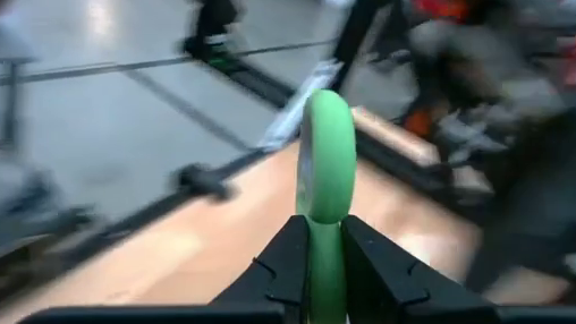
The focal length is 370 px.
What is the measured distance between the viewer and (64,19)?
2586 millimetres

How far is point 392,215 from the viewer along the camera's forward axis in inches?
17.68

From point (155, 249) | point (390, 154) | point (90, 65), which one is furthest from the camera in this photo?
point (90, 65)

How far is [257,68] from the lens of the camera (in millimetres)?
641

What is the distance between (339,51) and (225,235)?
0.30m

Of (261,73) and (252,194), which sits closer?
(252,194)

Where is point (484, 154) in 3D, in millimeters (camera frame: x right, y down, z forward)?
(77, -3, 143)

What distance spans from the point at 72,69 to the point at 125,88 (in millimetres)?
323

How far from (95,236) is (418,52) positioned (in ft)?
0.86

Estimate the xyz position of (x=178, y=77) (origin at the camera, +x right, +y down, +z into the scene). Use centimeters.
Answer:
(-73.8, -56.9, 247.6)

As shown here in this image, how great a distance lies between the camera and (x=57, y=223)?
0.24 m

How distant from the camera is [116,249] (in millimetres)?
281

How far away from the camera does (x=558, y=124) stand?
0.11 meters

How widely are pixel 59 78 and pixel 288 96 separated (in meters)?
1.91

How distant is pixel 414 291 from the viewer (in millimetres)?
62

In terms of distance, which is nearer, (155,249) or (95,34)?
(155,249)

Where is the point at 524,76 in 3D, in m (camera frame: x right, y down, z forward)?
(0.087, -0.031, 0.134)

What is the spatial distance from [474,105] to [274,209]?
0.836ft

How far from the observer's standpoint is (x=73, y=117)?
175.3cm

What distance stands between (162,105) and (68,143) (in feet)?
2.02

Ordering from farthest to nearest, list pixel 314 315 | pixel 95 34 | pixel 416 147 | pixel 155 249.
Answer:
pixel 95 34 → pixel 416 147 → pixel 155 249 → pixel 314 315

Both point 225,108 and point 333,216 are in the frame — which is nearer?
point 333,216

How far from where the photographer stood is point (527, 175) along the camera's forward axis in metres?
0.11
